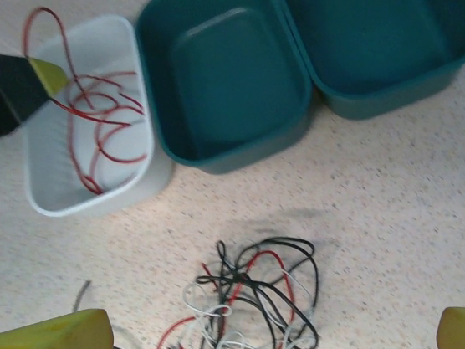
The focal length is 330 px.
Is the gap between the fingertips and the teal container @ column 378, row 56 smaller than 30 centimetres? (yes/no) no
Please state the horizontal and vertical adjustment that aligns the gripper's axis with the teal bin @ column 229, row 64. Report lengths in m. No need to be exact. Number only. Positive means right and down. -0.05, -0.05
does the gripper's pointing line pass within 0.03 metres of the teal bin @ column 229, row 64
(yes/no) no
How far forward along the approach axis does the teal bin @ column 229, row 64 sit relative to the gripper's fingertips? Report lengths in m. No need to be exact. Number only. 0.38
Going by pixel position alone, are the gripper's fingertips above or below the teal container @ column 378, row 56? below
